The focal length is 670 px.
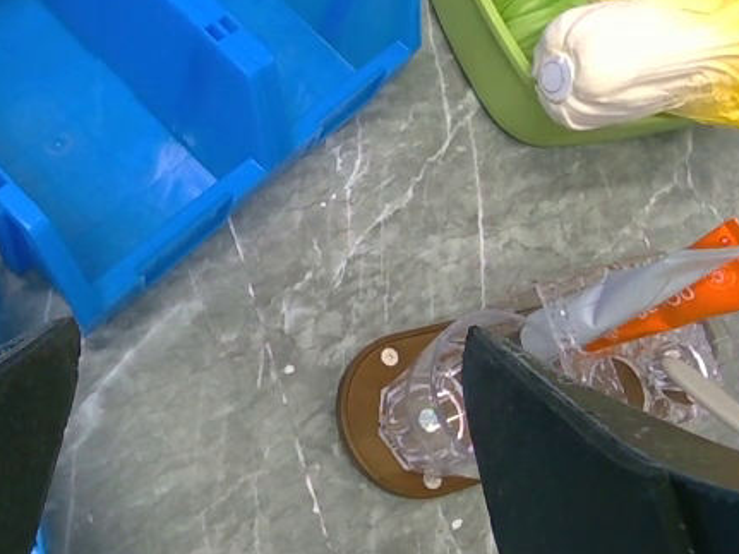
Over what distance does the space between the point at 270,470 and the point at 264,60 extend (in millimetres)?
235

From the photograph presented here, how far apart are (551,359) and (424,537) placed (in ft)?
0.454

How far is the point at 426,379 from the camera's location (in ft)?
1.156

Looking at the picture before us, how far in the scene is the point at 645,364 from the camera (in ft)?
1.290

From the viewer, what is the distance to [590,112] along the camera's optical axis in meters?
0.436

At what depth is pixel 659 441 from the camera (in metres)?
0.089

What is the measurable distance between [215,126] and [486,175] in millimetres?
229

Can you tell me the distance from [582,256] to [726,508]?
501mm

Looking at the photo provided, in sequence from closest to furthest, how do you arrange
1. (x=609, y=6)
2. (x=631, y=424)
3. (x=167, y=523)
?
(x=631, y=424), (x=167, y=523), (x=609, y=6)

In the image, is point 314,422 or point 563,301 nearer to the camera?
point 563,301

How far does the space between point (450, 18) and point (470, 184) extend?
0.461ft

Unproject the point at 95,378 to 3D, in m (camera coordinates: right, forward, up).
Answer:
(-0.159, 0.376, -0.059)

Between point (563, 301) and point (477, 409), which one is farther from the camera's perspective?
point (563, 301)

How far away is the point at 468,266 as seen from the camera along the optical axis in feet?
1.643

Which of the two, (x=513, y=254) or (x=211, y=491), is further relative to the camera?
(x=513, y=254)

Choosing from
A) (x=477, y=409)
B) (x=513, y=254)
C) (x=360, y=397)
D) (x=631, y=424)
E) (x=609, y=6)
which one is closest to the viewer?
(x=631, y=424)

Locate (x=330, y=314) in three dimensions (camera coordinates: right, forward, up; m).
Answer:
(-0.027, 0.446, -0.025)

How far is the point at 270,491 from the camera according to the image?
39.3cm

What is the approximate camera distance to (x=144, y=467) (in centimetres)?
37.0

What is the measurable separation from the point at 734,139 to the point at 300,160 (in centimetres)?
43.7

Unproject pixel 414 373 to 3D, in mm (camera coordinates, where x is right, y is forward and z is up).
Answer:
(23, 366, -51)

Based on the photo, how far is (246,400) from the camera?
0.405m

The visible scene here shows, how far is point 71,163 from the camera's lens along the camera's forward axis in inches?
16.07
